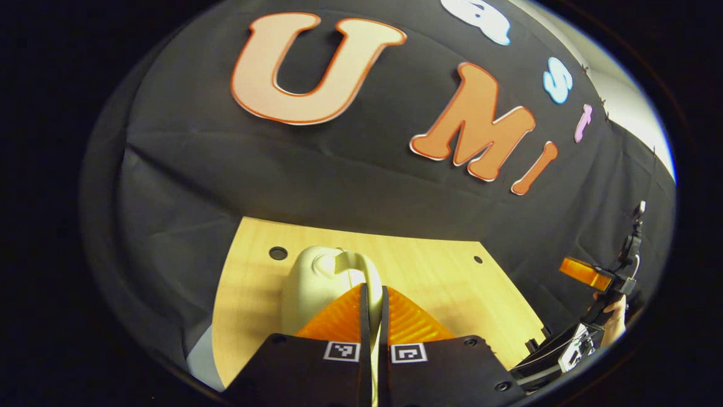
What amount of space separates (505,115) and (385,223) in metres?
0.55

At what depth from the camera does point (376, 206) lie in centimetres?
60.0

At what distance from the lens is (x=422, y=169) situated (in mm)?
506

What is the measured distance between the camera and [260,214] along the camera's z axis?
0.59m

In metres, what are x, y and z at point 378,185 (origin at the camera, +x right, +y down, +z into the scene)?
(0.046, -0.057, 0.537)

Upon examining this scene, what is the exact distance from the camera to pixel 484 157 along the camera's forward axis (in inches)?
19.34

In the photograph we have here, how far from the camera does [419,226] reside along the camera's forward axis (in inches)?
28.20

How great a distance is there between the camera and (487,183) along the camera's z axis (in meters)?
0.57

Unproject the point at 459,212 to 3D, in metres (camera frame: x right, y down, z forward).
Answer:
(0.361, 0.037, 0.676)

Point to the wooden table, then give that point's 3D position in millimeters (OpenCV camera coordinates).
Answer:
(251,296), at (-294, 273, 415)

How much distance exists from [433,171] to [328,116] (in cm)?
32.1

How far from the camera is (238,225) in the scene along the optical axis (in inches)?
24.77

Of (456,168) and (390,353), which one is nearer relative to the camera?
(390,353)

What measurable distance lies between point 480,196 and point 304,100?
641 millimetres

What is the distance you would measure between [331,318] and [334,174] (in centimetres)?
43.2

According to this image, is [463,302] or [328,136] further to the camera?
[463,302]

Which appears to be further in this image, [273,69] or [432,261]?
[432,261]

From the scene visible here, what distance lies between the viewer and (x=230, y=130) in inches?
14.54
